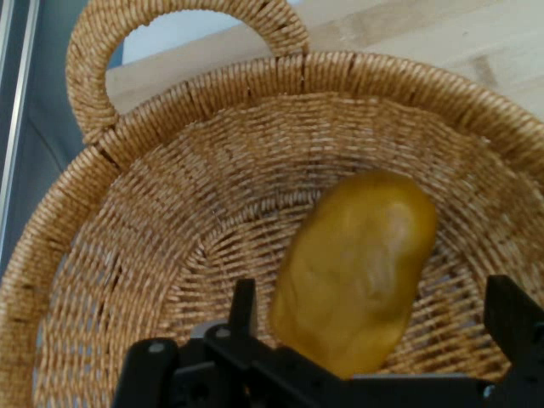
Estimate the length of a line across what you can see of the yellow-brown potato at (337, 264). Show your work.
Real size ~ 5.6 cm
Edge pixels: (288, 248), (417, 291)
Size in pixels = sqrt((417 - 288)**2 + (291 - 248)**2) = 136 px
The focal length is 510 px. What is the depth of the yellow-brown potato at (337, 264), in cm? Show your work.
Distance from the camera = focal length * real size / size in pixels = 510 * 5.6 / 136 = 21.0 cm
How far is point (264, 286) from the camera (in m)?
0.269
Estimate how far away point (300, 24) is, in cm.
21.2
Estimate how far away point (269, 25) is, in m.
0.209
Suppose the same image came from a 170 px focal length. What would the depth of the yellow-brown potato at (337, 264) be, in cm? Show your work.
Distance from the camera = focal length * real size / size in pixels = 170 * 5.6 / 136 = 7.0 cm
